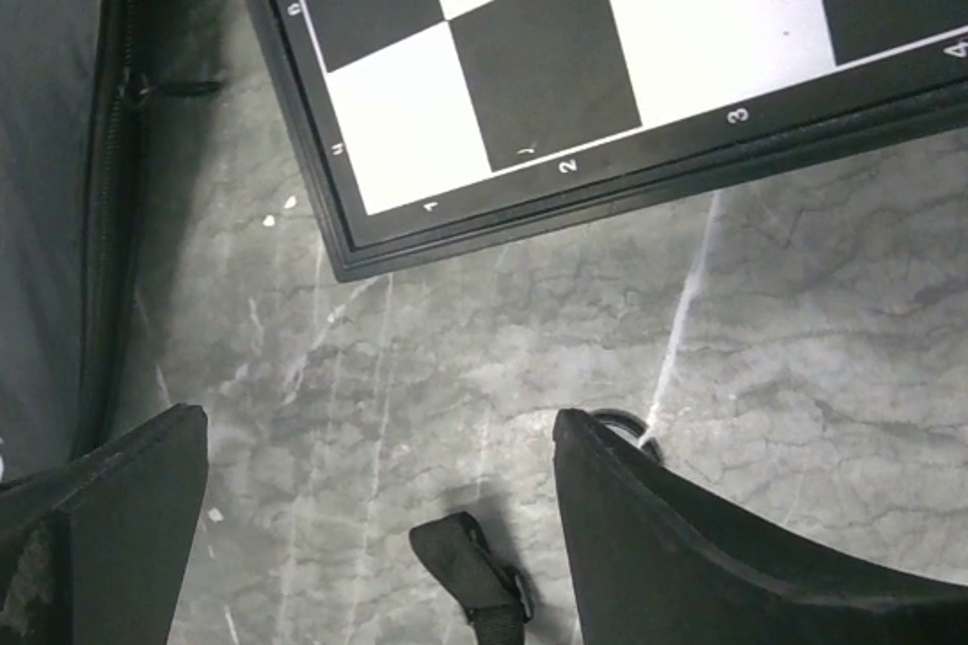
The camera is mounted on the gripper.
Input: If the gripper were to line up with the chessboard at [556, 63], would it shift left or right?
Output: right
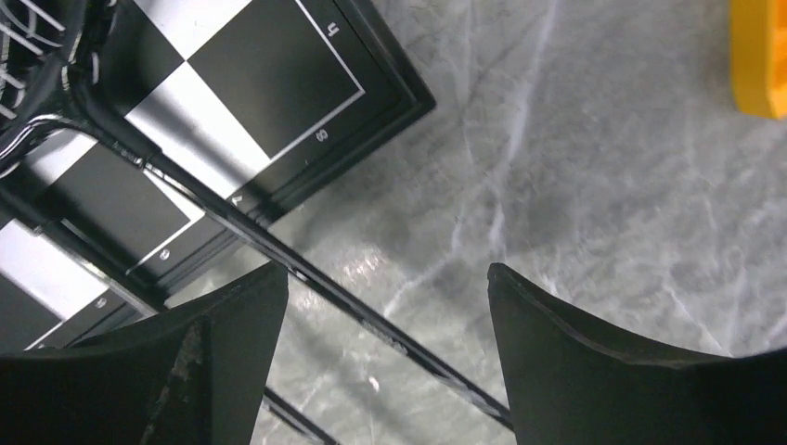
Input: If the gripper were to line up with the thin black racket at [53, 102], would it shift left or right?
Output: left
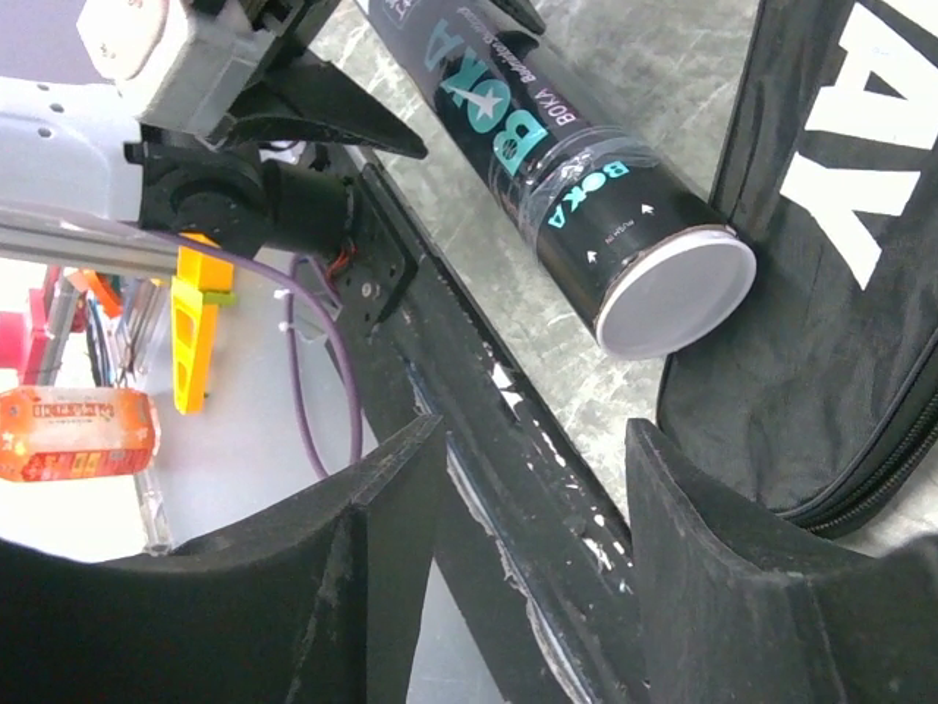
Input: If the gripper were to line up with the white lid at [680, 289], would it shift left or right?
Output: right
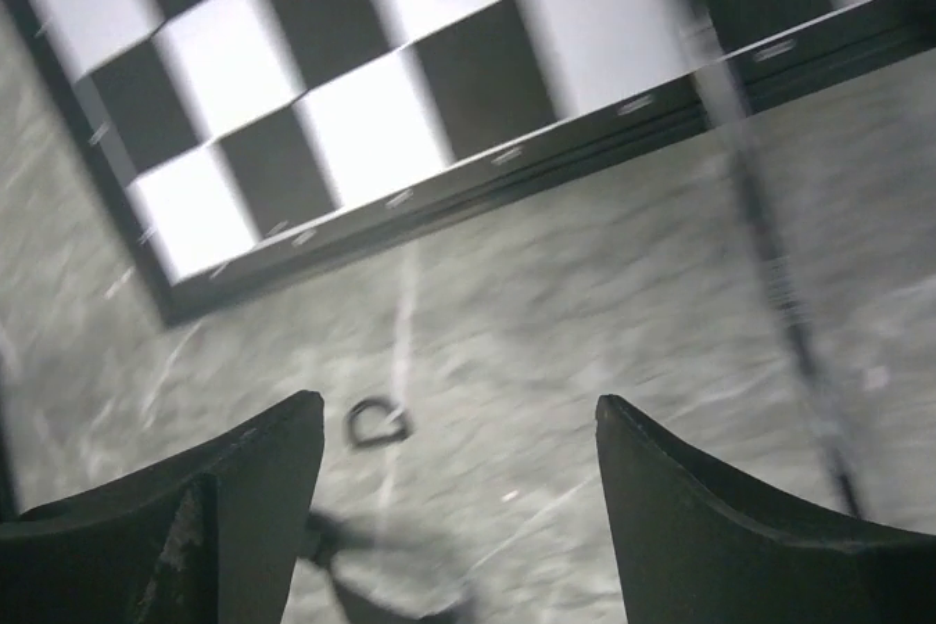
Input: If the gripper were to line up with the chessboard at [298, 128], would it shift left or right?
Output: left
